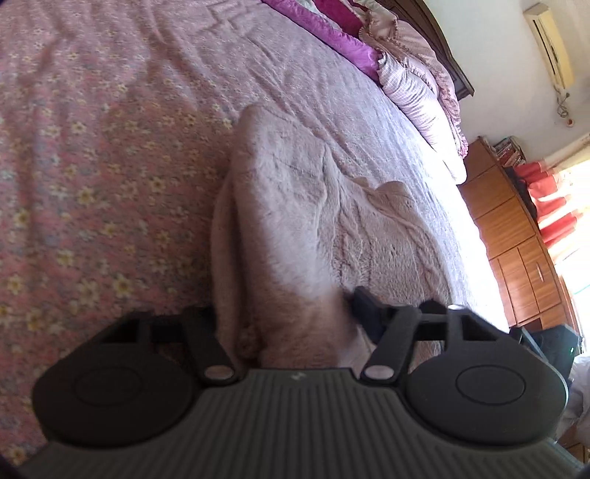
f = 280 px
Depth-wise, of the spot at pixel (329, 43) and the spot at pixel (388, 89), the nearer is the spot at pixel (329, 43).
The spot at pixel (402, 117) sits 1056 mm from the camera.
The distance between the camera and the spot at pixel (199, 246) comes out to 148 mm.
